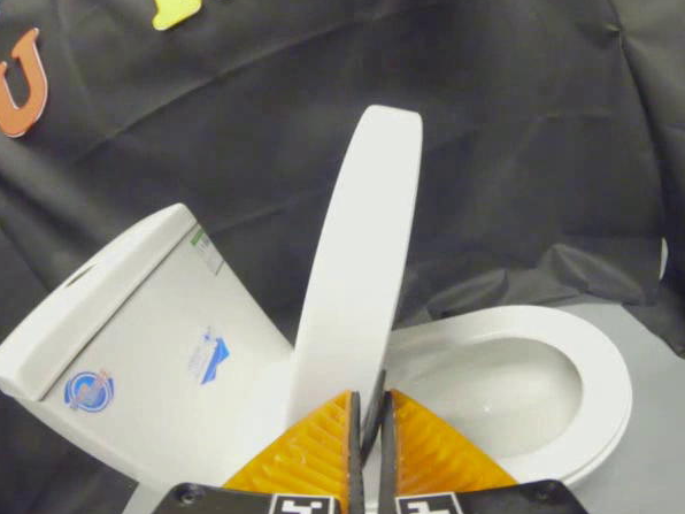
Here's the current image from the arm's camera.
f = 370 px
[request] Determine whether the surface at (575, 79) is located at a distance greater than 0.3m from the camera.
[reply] yes
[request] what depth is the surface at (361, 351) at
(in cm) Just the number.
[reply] 13.3
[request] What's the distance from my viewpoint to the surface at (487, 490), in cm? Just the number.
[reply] 6.6
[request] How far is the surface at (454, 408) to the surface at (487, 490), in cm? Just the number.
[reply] 46.5
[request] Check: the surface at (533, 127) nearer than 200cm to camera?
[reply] yes
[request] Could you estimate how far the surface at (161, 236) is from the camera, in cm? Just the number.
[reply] 42.0
